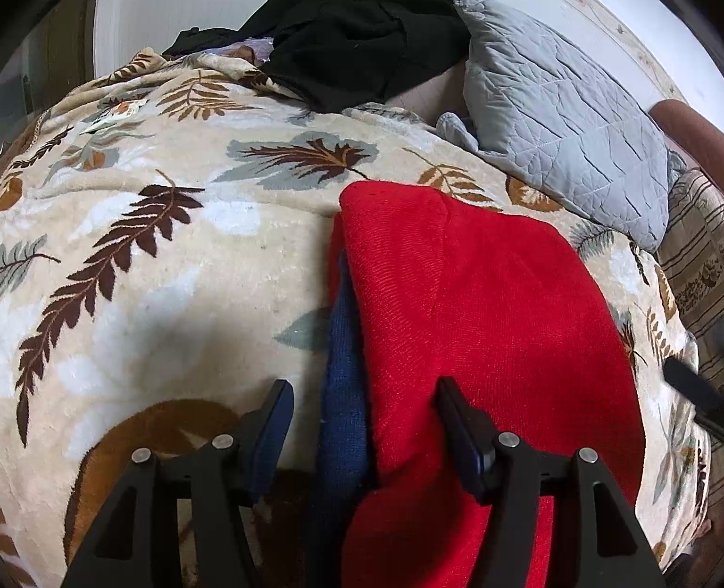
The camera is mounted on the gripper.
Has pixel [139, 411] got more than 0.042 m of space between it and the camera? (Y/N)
Y.
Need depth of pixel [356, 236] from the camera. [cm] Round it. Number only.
13
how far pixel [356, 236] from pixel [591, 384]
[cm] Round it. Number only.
15
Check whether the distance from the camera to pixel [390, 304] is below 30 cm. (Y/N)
Y.
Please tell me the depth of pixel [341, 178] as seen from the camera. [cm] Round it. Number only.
24
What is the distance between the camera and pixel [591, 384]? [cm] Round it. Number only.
12
